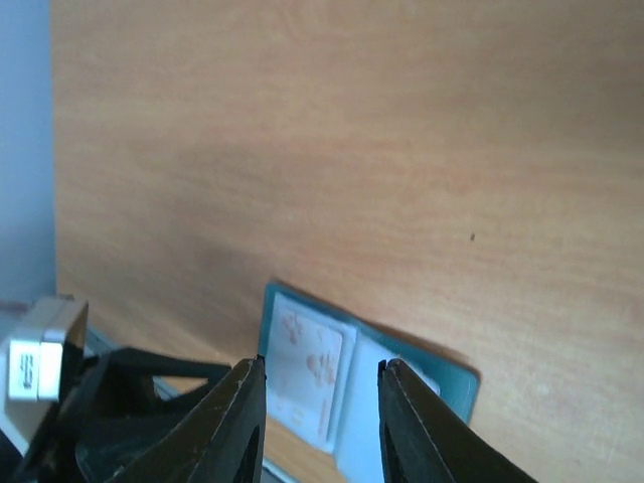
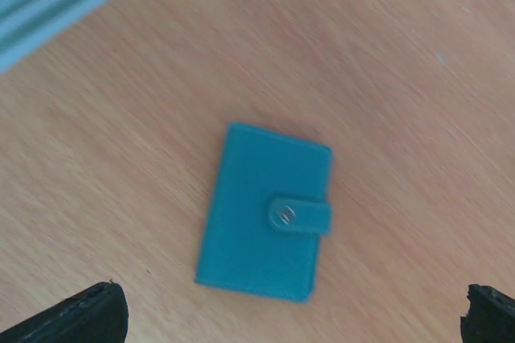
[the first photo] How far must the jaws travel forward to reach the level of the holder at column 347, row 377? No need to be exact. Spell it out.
Eleven centimetres.
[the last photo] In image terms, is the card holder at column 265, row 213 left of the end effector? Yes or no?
Yes.
